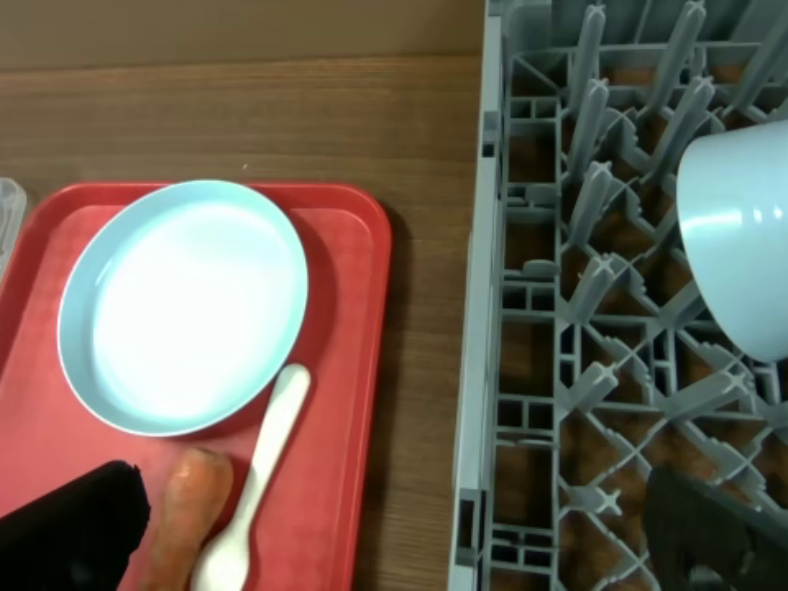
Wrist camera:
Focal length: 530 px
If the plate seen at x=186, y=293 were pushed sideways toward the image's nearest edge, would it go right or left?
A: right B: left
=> B
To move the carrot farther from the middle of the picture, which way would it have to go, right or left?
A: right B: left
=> B
